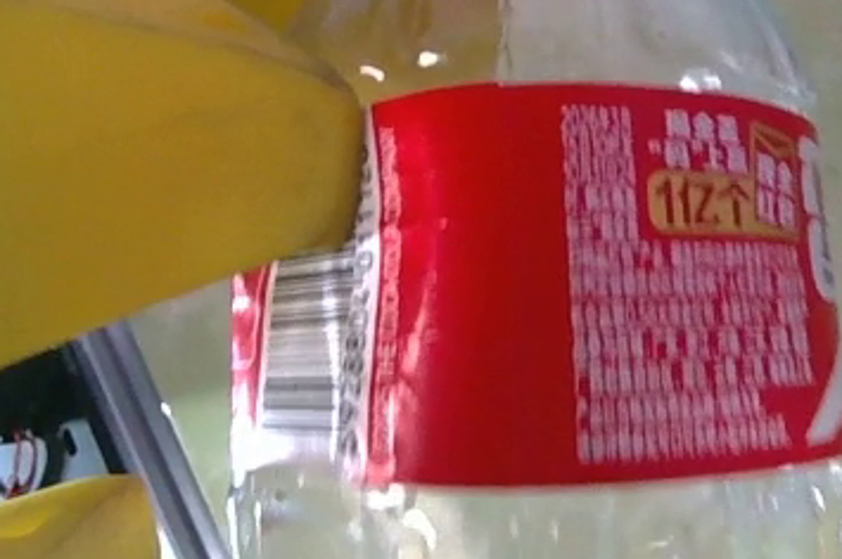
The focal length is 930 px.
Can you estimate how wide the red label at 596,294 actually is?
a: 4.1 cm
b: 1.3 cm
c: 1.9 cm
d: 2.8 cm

a

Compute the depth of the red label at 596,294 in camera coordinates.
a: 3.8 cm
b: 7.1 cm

b

